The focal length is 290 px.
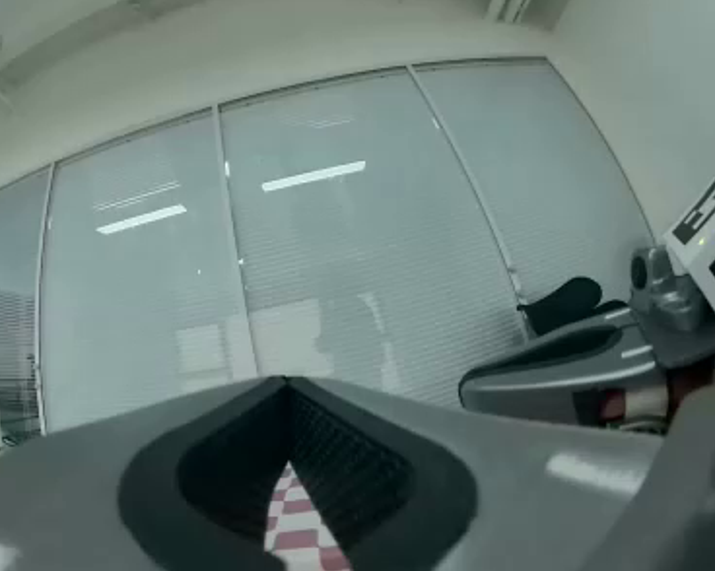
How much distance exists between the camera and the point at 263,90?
46.34 inches

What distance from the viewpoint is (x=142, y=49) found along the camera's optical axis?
114.3 cm

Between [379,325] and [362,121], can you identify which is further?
[362,121]

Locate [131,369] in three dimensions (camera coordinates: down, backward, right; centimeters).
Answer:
(37.8, -94.3, -86.5)

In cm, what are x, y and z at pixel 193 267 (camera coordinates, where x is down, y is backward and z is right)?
(-5.7, -103.9, -64.4)

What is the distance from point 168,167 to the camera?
1081mm

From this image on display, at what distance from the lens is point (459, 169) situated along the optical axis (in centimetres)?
124.9

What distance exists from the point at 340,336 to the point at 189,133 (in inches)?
46.24

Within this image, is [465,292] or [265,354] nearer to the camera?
[265,354]

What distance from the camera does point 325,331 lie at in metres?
1.077

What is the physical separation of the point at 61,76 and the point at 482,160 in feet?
9.068

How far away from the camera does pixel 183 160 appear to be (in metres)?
1.096

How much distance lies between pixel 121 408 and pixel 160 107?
147.7cm

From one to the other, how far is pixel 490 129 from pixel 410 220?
2.240 feet

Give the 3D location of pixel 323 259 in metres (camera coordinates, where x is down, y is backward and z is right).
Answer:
(-0.099, -1.115, -0.127)

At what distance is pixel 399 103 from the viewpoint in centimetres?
127.4

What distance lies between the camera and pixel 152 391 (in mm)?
947

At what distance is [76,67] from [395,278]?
8.207ft

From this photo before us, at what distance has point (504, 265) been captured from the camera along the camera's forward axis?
3.947 ft

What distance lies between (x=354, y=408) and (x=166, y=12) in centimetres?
256.7
